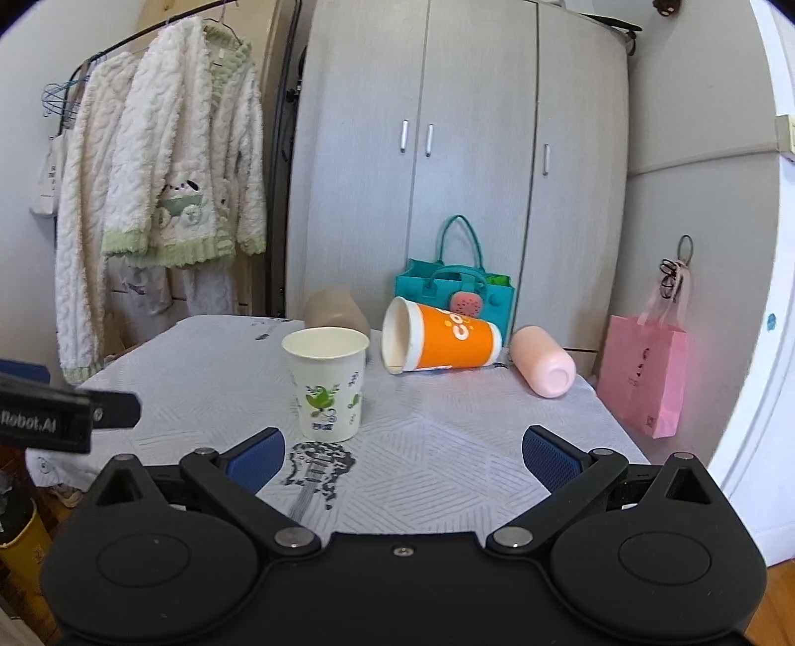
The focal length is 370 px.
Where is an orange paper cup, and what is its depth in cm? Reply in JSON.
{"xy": [421, 337], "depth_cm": 40.7}
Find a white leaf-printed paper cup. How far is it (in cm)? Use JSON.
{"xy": [321, 377], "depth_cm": 26.6}
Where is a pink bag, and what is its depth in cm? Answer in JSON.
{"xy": [641, 377], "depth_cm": 82.1}
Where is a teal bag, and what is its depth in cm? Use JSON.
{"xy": [429, 283], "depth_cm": 88.3}
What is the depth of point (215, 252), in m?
0.767
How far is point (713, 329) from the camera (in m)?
0.619
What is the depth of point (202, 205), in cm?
71.5
